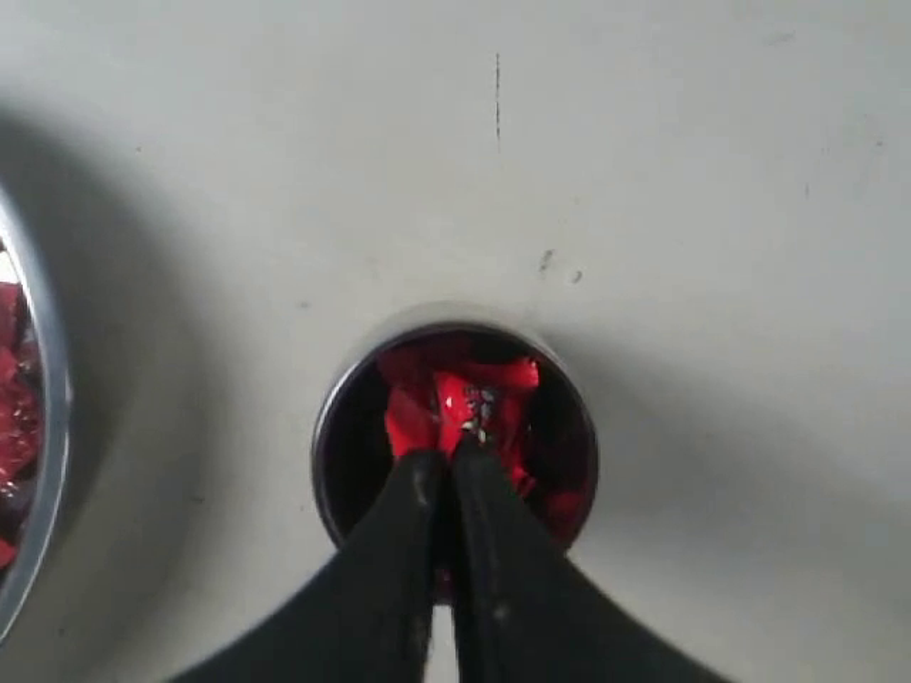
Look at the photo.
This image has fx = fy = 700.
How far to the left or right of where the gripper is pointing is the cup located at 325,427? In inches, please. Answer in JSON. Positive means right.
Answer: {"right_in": -1.1}
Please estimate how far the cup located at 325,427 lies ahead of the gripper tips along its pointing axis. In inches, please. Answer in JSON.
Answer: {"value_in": 1.6}
